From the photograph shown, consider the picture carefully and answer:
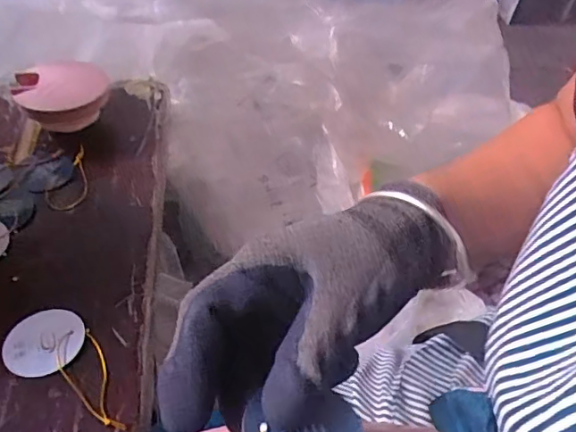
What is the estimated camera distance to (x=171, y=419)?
220 millimetres

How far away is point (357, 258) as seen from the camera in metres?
0.258

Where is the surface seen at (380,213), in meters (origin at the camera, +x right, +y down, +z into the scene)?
(0.048, -0.001, 0.275)

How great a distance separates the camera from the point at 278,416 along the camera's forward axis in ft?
0.760

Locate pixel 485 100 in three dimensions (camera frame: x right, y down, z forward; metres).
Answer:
(0.194, -0.114, 0.533)

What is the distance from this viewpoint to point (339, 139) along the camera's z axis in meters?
0.613

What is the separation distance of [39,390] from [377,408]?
0.245 metres

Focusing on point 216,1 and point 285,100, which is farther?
point 285,100

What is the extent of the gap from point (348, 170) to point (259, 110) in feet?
0.459

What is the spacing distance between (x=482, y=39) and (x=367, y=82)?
11.2 cm

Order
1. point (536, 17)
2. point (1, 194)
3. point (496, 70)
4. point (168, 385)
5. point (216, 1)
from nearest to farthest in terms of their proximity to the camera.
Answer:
point (168, 385) → point (216, 1) → point (1, 194) → point (496, 70) → point (536, 17)

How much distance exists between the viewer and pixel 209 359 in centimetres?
23.2

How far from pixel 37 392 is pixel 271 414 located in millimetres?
186

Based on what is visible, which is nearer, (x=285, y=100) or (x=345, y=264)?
(x=345, y=264)

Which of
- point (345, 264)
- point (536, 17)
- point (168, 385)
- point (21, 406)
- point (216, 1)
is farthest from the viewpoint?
point (536, 17)

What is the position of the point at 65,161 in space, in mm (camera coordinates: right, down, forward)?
(-204, -51, 473)

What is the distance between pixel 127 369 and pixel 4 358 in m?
0.082

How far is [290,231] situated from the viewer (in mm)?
265

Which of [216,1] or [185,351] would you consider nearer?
[185,351]

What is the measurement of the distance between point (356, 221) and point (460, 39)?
29.4cm

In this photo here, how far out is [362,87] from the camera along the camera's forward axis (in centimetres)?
49.1

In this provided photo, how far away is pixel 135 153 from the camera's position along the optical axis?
491 mm

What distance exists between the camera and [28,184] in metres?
0.453
